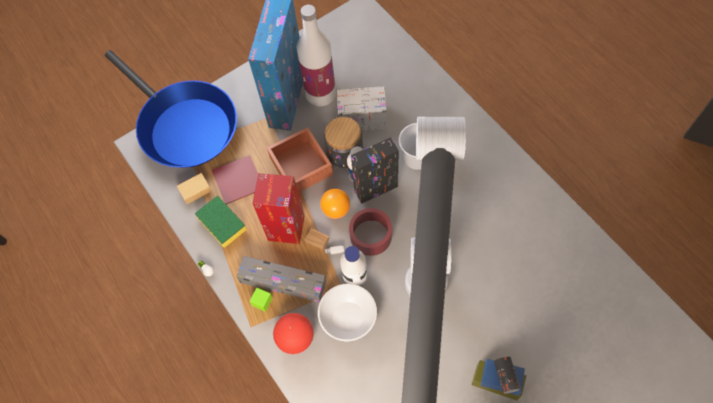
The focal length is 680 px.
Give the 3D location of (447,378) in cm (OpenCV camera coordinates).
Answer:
(18.4, 35.7, 138.2)

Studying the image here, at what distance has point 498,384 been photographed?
1288 mm

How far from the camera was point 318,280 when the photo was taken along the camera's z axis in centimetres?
143.7

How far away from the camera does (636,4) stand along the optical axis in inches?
101.41

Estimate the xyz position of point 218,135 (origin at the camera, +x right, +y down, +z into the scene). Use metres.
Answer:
(-0.332, -0.158, 1.644)

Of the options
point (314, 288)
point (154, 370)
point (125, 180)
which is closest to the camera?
point (314, 288)

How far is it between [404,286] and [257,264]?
0.32m

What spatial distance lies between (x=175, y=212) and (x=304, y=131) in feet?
1.15

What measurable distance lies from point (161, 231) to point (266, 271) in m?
0.93

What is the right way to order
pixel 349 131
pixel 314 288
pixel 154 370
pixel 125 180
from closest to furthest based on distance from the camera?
pixel 314 288
pixel 349 131
pixel 154 370
pixel 125 180

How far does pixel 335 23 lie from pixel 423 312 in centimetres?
100.5

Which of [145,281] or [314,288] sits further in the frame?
[145,281]

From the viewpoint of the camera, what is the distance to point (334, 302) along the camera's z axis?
1.45 metres

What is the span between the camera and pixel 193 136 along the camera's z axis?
1646mm

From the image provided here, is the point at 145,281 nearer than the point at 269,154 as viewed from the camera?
No

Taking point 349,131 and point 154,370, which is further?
point 154,370

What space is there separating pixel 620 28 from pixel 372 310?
5.561ft

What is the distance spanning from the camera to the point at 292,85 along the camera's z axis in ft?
5.22

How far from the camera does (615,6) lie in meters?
2.58

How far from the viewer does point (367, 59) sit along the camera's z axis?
1.73 meters

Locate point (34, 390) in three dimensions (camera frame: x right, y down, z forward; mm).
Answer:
(-961, 567, 2046)

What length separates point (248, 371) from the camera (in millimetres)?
2044

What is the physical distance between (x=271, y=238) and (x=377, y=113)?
374mm
